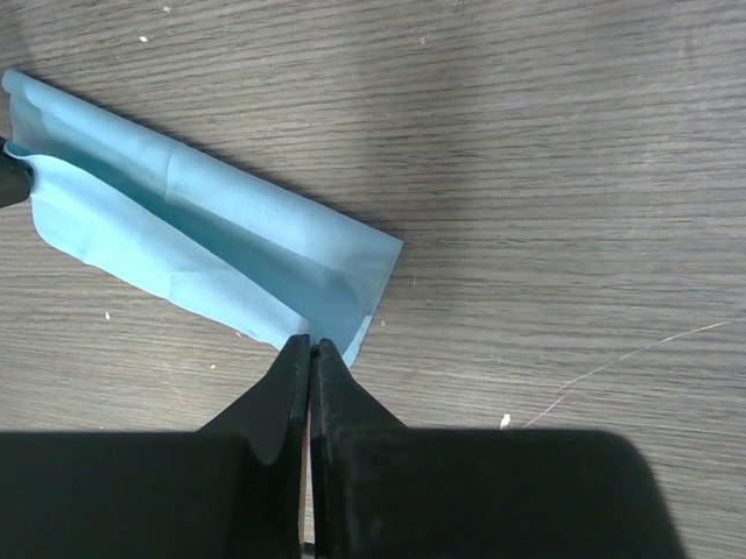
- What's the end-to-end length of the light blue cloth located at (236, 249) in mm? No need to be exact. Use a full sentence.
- Taking its longest dimension, the light blue cloth located at (236, 249) measures about 127 millimetres.
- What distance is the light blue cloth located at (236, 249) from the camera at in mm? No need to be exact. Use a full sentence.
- The depth at the light blue cloth located at (236, 249) is 164 millimetres.
